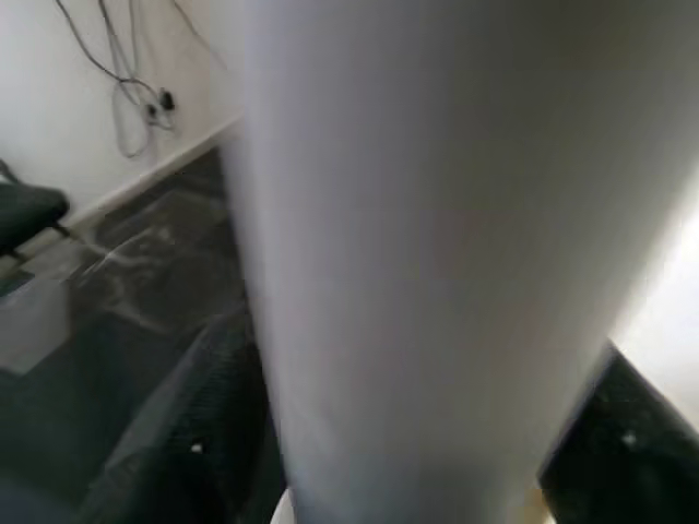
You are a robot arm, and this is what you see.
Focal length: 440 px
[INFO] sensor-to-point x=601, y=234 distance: 7 cm
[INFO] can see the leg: yes
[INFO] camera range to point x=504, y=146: 6 cm
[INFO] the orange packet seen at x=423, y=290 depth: not in view
